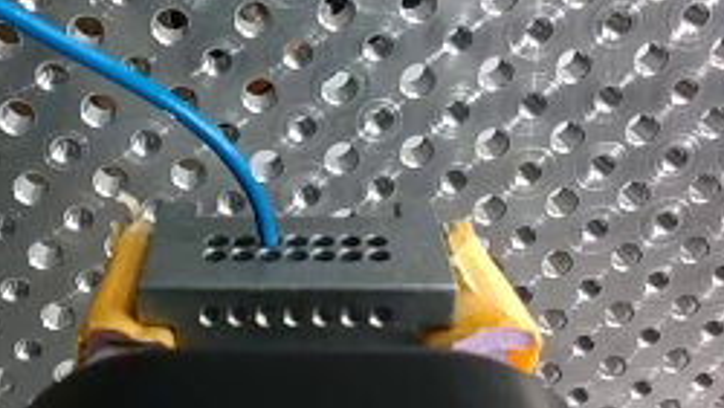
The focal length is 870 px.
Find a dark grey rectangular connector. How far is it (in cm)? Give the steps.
Location: (348, 287)
Endpoints: (143, 276), (450, 276)
Size in pixels = 450 − 143 = 307 px
Actual size ≈ 4.0 cm
Depth = focal length × actual size ÷ size in pixels = 870 × 4.0 ÷ 307 = 11.3 cm
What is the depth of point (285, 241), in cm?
12.1
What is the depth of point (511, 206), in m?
0.24
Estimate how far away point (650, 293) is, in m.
0.26
